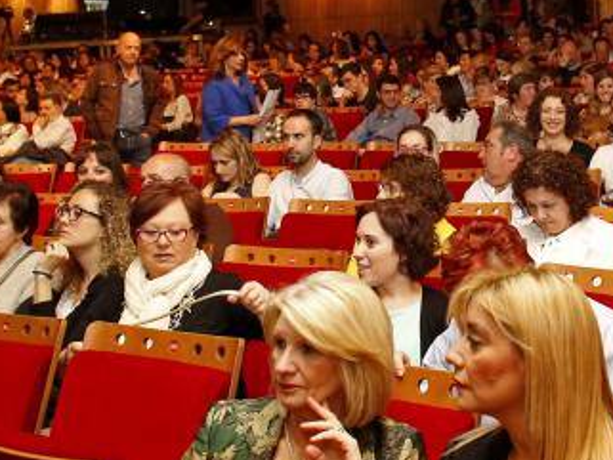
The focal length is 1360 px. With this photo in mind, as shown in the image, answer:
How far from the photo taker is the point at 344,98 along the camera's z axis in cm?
1212

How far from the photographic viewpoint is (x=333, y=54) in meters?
16.9

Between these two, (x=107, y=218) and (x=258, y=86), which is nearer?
(x=107, y=218)

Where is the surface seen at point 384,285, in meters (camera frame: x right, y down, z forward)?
(0.21, 0.15, 3.59)

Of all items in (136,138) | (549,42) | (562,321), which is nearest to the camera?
(562,321)

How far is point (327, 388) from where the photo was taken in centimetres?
220

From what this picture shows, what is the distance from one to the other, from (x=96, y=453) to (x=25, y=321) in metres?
1.04

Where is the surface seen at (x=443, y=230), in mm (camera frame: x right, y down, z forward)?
(473, 0, 4654)

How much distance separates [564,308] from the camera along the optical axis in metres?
1.88

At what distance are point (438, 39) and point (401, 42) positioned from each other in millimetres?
529

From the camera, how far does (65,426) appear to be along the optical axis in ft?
10.2

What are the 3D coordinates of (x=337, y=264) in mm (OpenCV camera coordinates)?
(95, 107, 4221)

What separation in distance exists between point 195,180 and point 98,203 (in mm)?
2899

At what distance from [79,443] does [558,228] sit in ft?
6.50

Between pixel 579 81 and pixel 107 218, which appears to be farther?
pixel 579 81

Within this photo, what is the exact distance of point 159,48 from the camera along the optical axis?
19517 millimetres

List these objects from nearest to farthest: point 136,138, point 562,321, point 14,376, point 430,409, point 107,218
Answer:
point 562,321
point 430,409
point 14,376
point 107,218
point 136,138

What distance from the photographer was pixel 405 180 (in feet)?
14.9

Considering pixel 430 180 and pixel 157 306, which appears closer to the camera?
pixel 157 306

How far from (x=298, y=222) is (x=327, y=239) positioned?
157 millimetres

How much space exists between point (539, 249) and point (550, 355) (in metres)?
2.63

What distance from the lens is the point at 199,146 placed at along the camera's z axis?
8522 millimetres

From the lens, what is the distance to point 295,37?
65.9 feet
